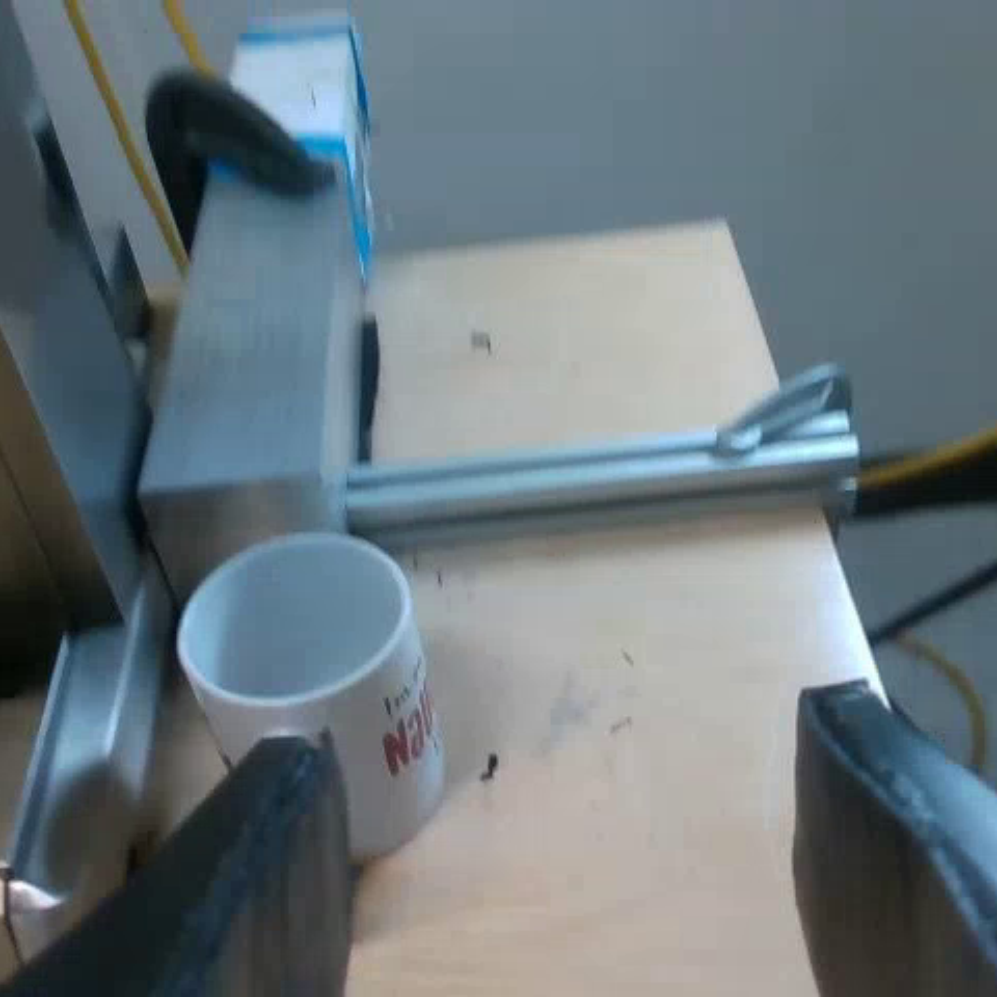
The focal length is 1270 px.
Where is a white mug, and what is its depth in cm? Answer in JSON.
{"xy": [310, 669], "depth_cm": 50.6}
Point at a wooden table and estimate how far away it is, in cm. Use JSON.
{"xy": [638, 624], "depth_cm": 55.8}
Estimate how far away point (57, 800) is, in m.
0.443
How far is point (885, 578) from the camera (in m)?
1.591
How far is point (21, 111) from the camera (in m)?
0.475
